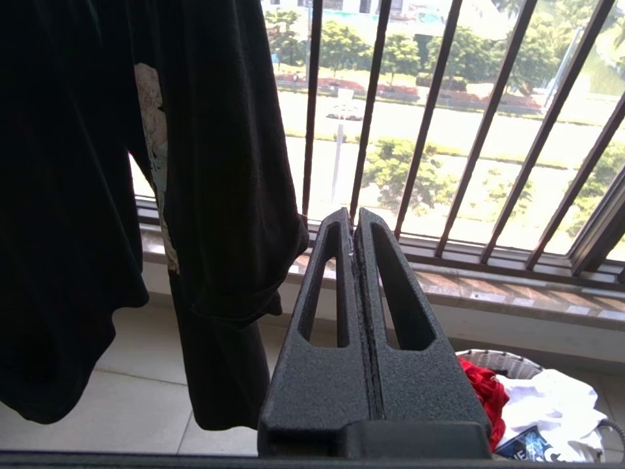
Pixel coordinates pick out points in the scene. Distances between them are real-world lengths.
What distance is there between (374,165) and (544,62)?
41.6 cm

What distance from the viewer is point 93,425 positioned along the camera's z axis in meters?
1.121

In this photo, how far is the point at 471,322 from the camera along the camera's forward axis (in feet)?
3.980

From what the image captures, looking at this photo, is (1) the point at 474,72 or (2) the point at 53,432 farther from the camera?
(2) the point at 53,432

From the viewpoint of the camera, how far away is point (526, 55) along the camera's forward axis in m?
0.830

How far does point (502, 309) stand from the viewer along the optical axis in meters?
1.145

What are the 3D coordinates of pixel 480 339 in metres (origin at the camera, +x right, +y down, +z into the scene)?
(0.510, 0.320, 1.270)

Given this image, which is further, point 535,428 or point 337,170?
point 337,170

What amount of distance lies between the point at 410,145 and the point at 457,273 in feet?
1.359

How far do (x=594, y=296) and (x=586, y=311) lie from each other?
6.7cm

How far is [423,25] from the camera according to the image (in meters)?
0.818

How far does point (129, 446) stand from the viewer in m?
1.083

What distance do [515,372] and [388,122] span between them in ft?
2.137

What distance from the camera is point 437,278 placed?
119.0 centimetres

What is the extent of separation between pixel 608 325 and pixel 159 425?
124.4cm

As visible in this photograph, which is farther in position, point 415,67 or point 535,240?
point 535,240

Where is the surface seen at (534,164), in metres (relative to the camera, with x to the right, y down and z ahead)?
(0.531, -0.167, 1.002)

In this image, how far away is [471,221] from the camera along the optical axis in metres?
1.151

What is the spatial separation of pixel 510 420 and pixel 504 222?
480mm

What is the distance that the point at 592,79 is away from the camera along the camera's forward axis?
2.777ft

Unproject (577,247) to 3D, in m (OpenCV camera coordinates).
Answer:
(0.744, 0.037, 1.173)
